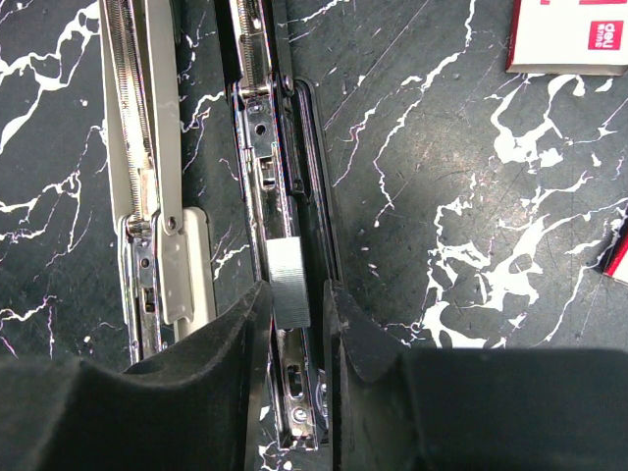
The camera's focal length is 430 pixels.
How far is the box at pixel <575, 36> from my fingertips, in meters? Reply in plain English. Looks like 0.130m.
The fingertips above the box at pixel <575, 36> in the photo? No.
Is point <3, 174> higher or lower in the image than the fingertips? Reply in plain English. In the image, point <3, 174> appears higher than the fingertips.
